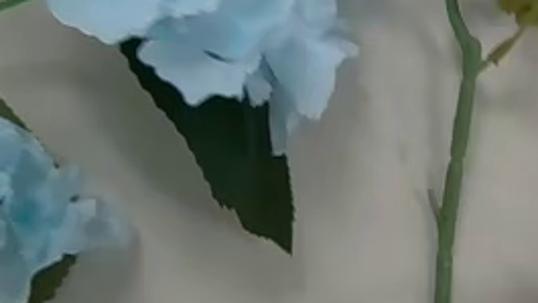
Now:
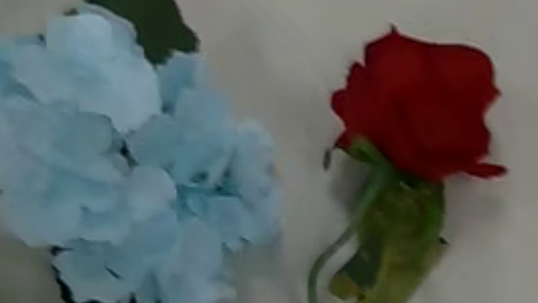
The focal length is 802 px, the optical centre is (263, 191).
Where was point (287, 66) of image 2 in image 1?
out of view
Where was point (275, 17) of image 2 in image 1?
out of view
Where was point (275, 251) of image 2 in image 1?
out of view
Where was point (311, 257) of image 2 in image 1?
out of view
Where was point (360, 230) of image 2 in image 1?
out of view
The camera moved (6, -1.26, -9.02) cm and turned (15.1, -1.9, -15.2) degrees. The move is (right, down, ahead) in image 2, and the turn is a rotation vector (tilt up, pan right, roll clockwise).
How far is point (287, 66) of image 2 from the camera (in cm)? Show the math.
Same point in image 1: out of view, so can't triangulate
Depth ~ 44.7 cm
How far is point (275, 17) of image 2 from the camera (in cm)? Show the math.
Same point in image 1: out of view, so can't triangulate
Depth ~ 46.0 cm
